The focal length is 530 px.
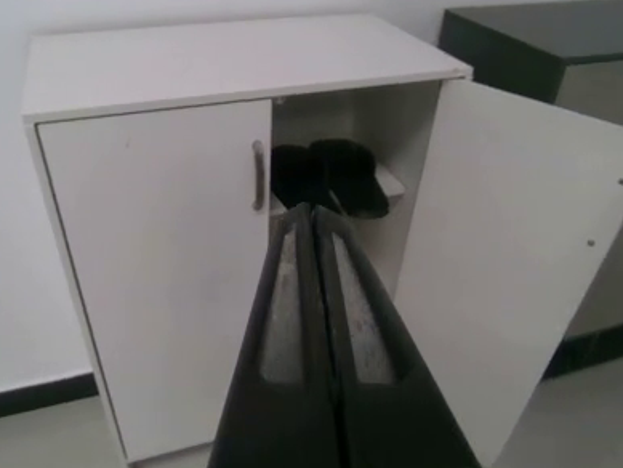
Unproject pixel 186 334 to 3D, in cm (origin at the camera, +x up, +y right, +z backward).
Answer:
(-13.3, -16.6, -68.7)

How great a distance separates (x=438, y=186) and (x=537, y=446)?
0.763 meters

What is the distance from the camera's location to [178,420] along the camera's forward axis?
0.794m

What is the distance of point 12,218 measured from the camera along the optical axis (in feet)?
2.564

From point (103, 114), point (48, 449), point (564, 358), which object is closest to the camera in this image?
point (103, 114)

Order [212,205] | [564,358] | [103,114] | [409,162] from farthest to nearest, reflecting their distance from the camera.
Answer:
[564,358]
[409,162]
[212,205]
[103,114]

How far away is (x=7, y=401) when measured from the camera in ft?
3.208

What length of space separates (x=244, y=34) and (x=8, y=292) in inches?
22.93

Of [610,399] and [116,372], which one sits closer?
[116,372]

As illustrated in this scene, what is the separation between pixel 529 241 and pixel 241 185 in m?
0.352

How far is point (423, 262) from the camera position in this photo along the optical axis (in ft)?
2.545

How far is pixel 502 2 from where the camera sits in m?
0.894

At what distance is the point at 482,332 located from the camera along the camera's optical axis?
29.78 inches

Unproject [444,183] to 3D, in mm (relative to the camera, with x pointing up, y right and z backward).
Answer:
(65, 170, -696)

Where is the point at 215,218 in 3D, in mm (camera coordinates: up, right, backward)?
(17, -110, -597)

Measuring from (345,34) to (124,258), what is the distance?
40.9 cm

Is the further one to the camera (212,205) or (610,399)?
(610,399)

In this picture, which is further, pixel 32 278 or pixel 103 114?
pixel 32 278

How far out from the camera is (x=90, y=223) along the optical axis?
0.532 m

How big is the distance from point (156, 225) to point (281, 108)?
36.4cm

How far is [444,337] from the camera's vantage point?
810mm

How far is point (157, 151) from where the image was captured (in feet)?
1.705

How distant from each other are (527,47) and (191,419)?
718 mm
